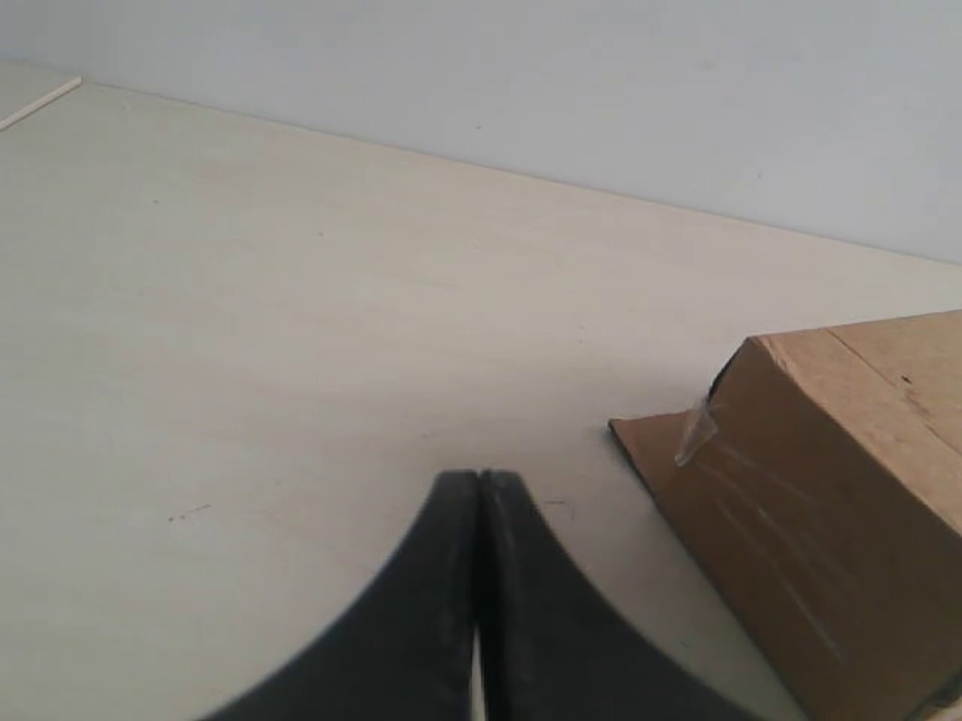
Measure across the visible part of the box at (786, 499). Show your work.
Real size ≈ 14.1 cm
Endpoints: (786, 334), (786, 681)
Apparent size = 681 - 334 = 347 px
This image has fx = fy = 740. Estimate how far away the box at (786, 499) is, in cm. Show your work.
Distance = focal length × real size / apparent size = 740 × 14.1 / 347 = 30.1 cm
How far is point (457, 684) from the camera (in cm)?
6.3
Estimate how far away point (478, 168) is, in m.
0.68
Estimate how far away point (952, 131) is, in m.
0.63
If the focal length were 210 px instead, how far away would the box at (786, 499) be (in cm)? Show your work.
Distance = focal length × real size / apparent size = 210 × 14.1 / 347 = 8.5 cm
